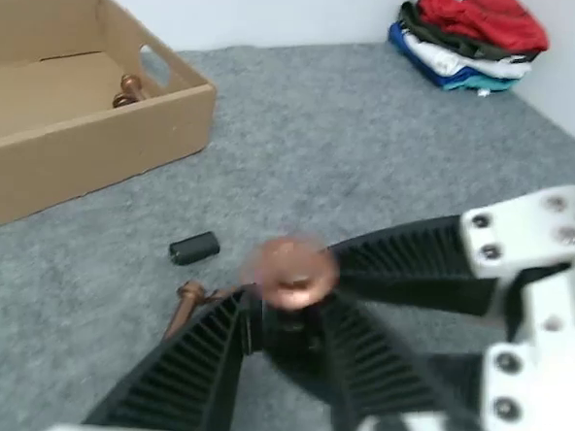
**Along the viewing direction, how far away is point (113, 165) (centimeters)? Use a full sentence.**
Along the camera's viewing axis, point (113, 165) is 33.9 cm out.

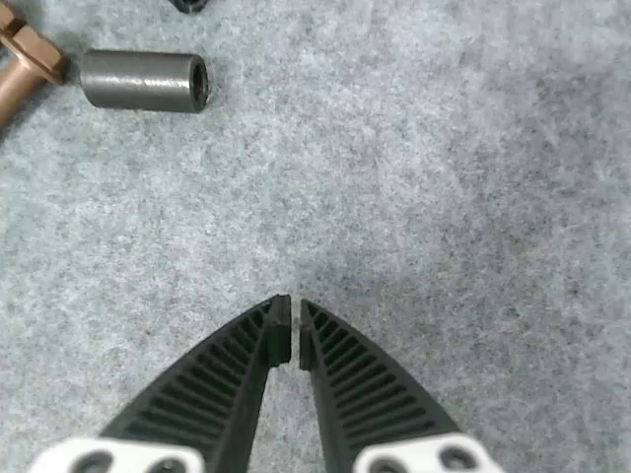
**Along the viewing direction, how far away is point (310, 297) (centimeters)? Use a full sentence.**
Along the camera's viewing axis, point (310, 297) is 14.0 cm out.

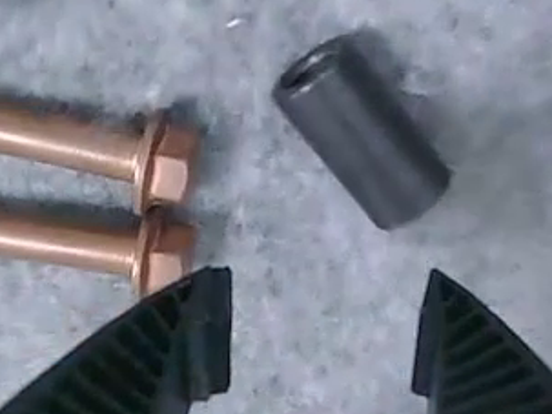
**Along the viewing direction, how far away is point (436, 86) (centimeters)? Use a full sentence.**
Along the camera's viewing axis, point (436, 86) is 15.8 cm out.

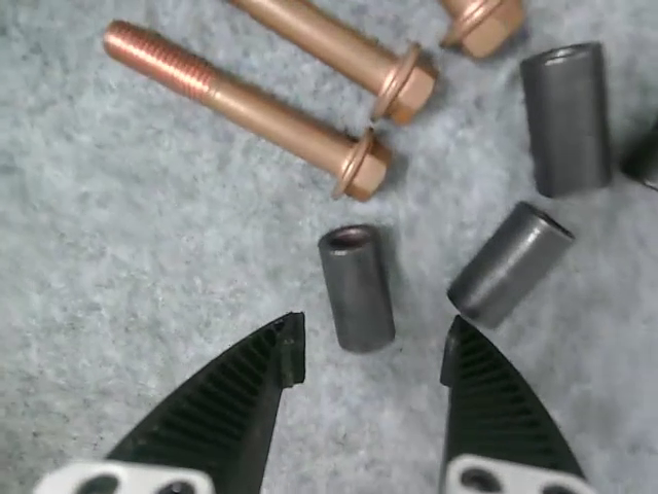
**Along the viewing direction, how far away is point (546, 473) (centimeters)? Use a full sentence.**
Along the camera's viewing axis, point (546, 473) is 7.3 cm out.

